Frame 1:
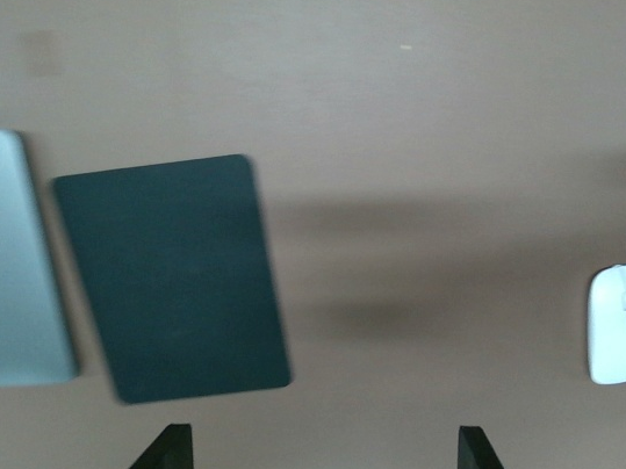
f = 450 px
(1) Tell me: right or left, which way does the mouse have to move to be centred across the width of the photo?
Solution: left
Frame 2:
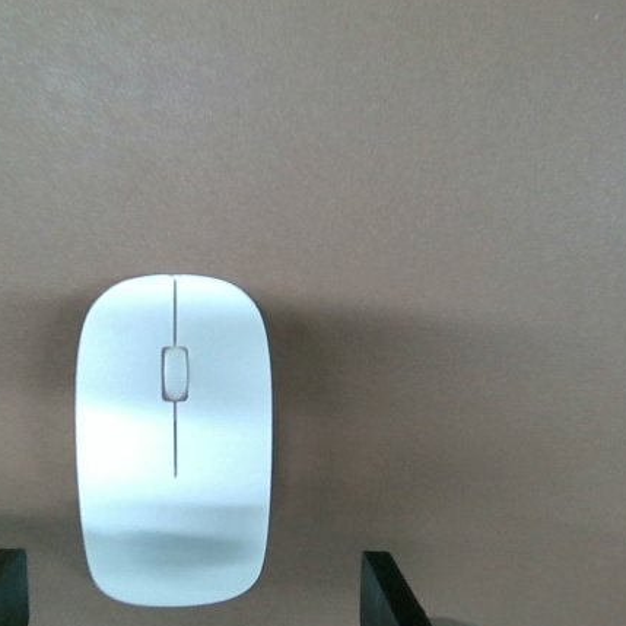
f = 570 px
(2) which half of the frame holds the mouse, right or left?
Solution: left
